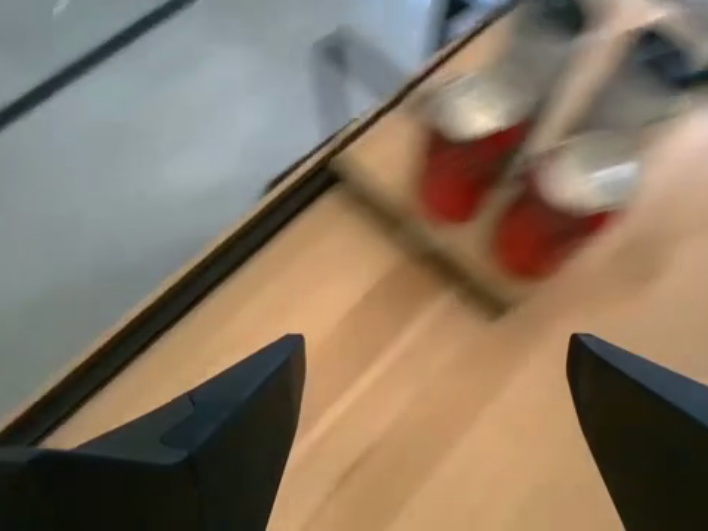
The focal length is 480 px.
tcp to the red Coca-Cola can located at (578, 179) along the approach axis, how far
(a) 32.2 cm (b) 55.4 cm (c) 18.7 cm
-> (c) 18.7 cm
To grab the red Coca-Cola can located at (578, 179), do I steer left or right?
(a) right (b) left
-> (a) right
